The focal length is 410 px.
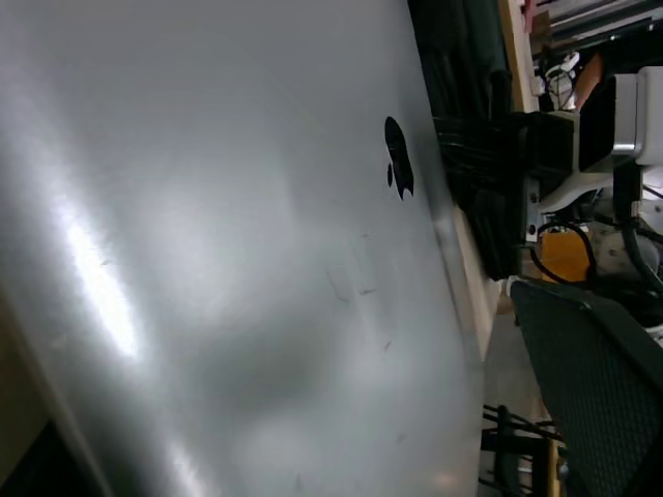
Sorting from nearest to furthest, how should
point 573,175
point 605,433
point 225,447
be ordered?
point 605,433 → point 225,447 → point 573,175

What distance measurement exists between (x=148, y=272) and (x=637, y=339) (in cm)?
9.0

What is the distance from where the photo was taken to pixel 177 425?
86 mm

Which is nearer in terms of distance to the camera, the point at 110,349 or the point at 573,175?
the point at 110,349

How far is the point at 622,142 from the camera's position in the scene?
7.48 inches

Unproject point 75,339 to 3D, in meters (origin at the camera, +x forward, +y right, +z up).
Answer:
(0.072, -0.046, -0.016)

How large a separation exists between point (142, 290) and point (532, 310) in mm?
83

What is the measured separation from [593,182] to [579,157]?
0.016m

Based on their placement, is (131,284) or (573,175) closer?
(131,284)

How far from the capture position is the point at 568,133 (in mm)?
230

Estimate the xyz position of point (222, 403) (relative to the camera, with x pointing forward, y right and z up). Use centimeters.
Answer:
(9.4, -2.5, -3.6)

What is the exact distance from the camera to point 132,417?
7.8 cm

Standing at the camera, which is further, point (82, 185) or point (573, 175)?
point (573, 175)

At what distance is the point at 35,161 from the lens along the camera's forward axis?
74mm

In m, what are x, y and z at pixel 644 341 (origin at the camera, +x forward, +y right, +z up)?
(0.065, 0.050, -0.015)

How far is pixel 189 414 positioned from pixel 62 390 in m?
0.027

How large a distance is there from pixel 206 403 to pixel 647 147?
0.705 ft

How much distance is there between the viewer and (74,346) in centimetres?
7.2

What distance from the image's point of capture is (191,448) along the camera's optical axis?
0.289ft

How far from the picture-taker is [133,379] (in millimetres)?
79

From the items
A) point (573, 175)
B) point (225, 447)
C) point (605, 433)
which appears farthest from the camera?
point (573, 175)

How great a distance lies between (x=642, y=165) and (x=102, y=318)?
0.233 meters

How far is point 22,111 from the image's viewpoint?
0.073m
